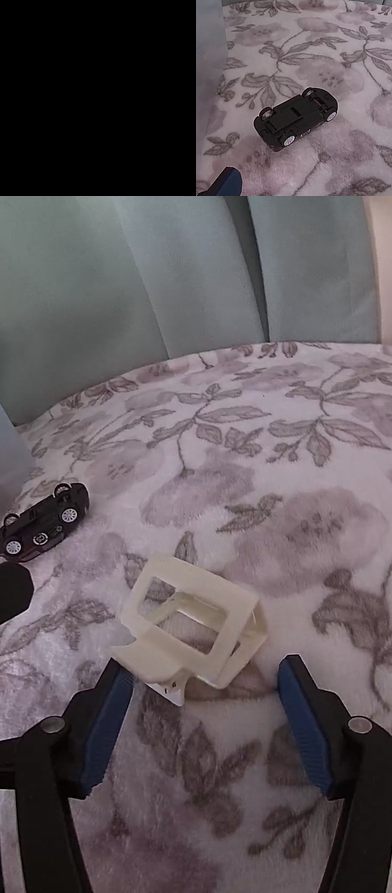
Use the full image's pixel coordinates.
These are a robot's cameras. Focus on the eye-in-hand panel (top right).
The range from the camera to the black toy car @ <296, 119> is 167mm.
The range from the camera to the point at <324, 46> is 270mm.
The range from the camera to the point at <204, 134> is 188mm.
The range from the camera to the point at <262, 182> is 158mm.
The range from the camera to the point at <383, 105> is 203mm.
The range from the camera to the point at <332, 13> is 329mm.
